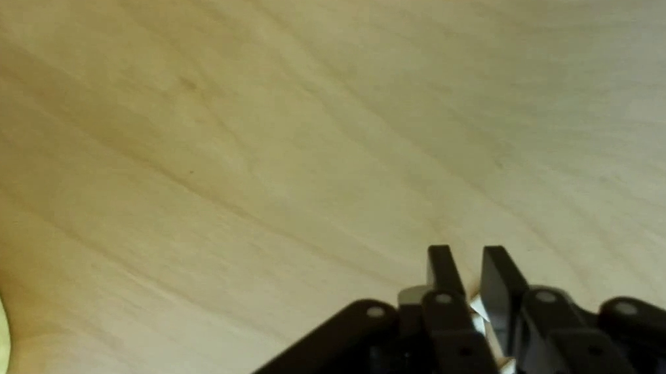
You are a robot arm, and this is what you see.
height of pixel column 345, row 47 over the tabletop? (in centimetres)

Its height is 0.0 cm.

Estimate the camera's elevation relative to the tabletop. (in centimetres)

The camera is at 19.6 cm.

